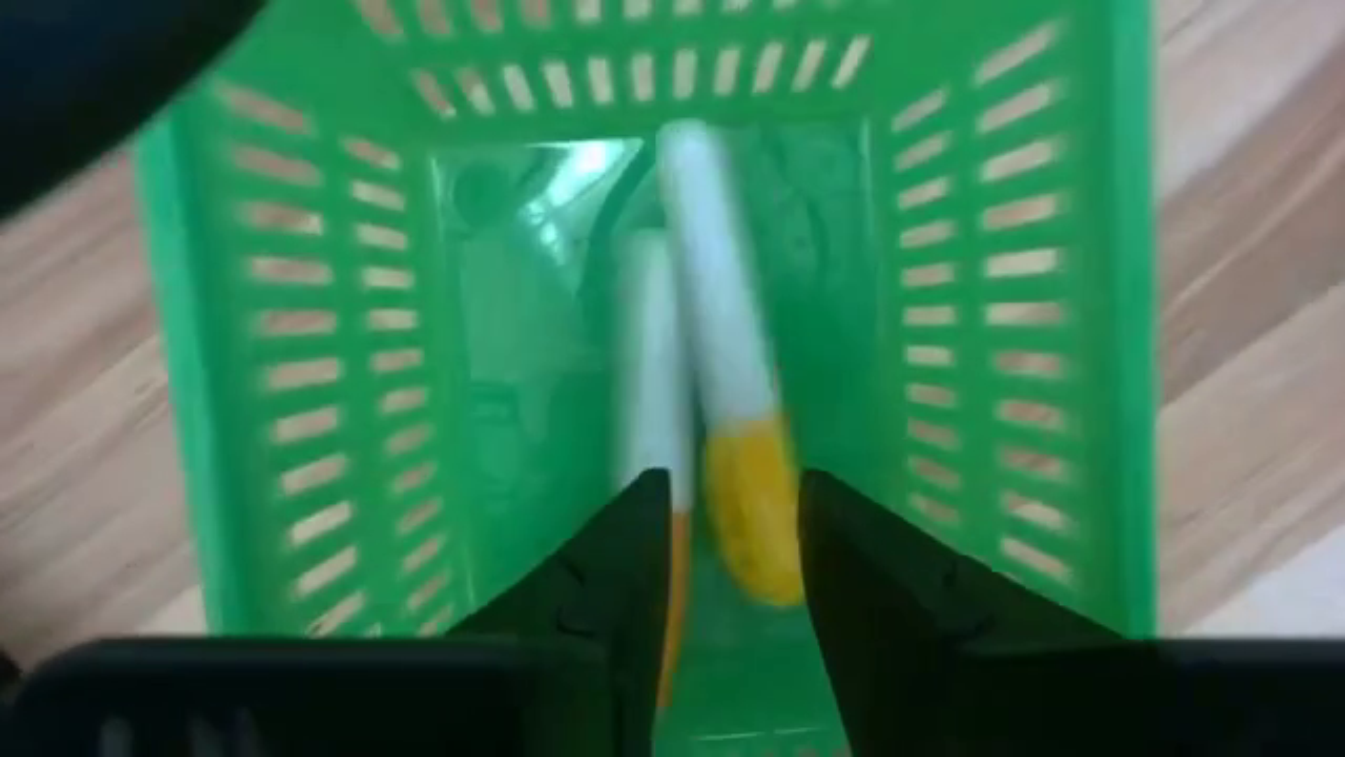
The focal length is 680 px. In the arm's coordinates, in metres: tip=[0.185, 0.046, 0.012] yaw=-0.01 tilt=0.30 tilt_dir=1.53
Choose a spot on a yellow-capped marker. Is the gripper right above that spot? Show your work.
Yellow-capped marker: at (730, 400)
Going straight down, the gripper lands at: (740, 504)
Gap right in the picture ≈ -0.001 m
Gap up in the picture ≈ 0.017 m
Picture right, in the arm's axes = (cos(yaw), sin(yaw)) = (cos(-0.01), sin(-0.01)) = (1.000, -0.010)
Picture up, in the arm's axes = (-sin(yaw), cos(yaw)) = (0.010, 1.000)
Move = gap right × picture right + gap up × picture up = -0.001 × (1.000, -0.010) + 0.017 × (0.010, 1.000) = (-0.001, 0.017) m
New position = tip + move = (0.185, 0.046) + (-0.001, 0.017) = (0.184, 0.063) m
Distance to move = √((-0.001)² + 0.017²) = 0.017 m
Lined up (within 0.02 m)? 0.017 < 0.02, so yes
